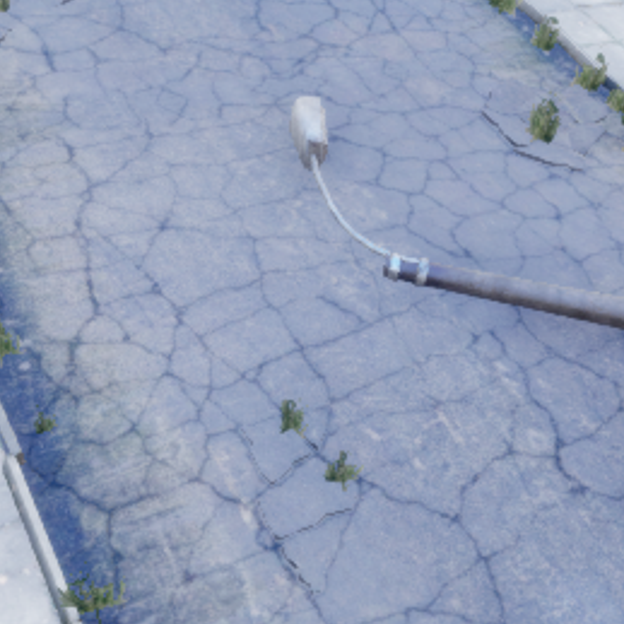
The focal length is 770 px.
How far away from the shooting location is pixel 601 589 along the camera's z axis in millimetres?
5718

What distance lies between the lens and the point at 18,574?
17.8 feet

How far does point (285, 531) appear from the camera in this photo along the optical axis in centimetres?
582

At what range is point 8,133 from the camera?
9.19m

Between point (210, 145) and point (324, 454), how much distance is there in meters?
4.42

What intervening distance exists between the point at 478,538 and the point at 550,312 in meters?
2.84

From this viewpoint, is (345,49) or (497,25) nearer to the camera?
(345,49)

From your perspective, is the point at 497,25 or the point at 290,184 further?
the point at 497,25

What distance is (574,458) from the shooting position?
262 inches

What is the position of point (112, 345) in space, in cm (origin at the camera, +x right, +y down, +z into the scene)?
(-176, 38, 711)

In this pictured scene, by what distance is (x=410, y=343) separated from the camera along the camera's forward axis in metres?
7.51

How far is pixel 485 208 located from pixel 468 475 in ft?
12.5

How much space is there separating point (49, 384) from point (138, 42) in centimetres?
571

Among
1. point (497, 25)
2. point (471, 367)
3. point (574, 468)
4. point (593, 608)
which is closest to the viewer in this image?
point (593, 608)

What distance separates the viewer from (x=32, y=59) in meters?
10.3

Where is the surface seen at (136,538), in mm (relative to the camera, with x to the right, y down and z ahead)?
(-1325, 1745, 5713)

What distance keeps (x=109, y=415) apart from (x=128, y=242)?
2.20 metres

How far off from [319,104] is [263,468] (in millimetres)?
4890

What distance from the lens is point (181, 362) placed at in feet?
23.1

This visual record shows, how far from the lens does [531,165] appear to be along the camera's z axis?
994 cm

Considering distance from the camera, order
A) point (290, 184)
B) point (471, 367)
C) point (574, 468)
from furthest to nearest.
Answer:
1. point (290, 184)
2. point (471, 367)
3. point (574, 468)

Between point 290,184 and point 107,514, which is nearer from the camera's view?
point 107,514

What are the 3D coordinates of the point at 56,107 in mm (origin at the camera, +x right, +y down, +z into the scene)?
(-2844, -2161, 9650)
